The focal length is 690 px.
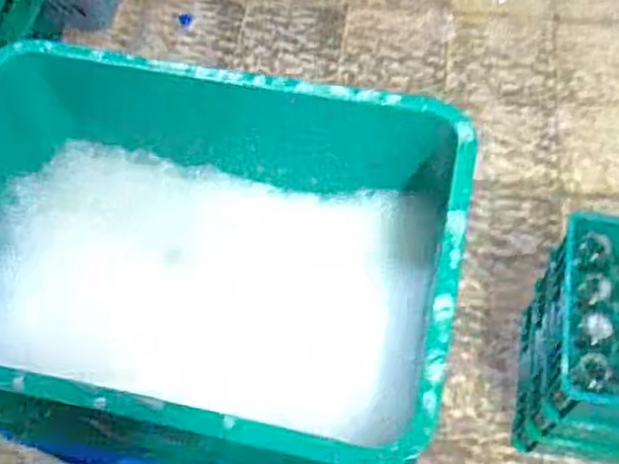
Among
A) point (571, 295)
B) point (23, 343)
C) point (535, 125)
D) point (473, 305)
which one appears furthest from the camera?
point (535, 125)

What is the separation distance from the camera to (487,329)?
1.497m

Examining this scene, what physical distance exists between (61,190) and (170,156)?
134 mm

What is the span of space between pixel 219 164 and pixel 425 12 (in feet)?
4.685

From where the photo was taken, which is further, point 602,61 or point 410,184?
point 602,61

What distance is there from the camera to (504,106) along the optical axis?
1.825m

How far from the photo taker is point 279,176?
86.5cm

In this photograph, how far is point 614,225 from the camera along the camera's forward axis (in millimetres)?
1137

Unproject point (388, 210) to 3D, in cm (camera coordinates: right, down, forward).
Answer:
(9.5, -2.5, 81.3)

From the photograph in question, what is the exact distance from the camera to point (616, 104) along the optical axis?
71.33 inches

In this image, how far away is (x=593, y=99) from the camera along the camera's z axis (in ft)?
5.953

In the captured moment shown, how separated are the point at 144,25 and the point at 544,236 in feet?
4.490

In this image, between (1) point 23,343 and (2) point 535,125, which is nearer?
(1) point 23,343

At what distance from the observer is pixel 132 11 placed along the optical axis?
87.40 inches

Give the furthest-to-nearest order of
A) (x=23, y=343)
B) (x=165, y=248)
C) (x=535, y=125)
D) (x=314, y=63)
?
1. (x=314, y=63)
2. (x=535, y=125)
3. (x=165, y=248)
4. (x=23, y=343)

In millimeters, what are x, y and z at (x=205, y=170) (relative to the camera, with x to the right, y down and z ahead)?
(-129, -77, 869)

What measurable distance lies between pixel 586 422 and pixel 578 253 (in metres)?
0.399

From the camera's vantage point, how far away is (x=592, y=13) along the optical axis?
6.335ft

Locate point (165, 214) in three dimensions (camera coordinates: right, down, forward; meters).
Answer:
(-0.178, -0.022, 0.866)

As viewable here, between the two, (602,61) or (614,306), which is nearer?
(614,306)

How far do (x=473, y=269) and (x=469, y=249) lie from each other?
84 mm

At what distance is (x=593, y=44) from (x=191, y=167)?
1463 mm

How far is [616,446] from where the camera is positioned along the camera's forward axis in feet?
4.377
